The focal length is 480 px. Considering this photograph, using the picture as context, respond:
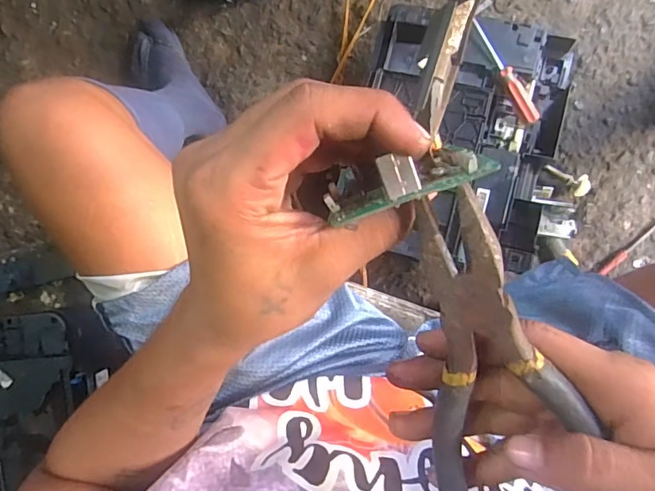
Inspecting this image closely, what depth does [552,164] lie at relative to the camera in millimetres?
805

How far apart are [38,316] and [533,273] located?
75.7cm

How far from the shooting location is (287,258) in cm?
18.4

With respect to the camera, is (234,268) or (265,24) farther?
(265,24)

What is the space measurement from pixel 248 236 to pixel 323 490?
20.3 centimetres

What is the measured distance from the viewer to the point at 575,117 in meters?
0.786

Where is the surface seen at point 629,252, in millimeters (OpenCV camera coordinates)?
(489, 11, 777)

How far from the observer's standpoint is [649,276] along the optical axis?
1.564 ft

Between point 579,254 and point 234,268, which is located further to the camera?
point 579,254

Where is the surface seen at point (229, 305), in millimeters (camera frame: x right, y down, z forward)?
(-39, 24, 192)

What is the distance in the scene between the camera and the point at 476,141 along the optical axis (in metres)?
0.680

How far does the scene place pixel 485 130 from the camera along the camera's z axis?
2.245 ft

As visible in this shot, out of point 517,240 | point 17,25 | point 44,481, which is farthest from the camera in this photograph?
point 17,25

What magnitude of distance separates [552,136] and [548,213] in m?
0.145

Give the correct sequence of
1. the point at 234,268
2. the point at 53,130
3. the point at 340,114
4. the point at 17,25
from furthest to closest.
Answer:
the point at 17,25 → the point at 53,130 → the point at 234,268 → the point at 340,114

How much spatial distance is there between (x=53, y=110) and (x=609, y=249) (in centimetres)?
80.0

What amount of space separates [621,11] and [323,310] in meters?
0.704

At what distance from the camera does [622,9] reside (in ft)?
2.525

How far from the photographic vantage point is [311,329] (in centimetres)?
47.5

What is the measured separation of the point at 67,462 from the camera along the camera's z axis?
305mm

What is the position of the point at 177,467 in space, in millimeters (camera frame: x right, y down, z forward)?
(-90, 134, 290)

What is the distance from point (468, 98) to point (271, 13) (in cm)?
37.8

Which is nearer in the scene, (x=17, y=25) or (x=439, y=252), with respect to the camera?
(x=439, y=252)
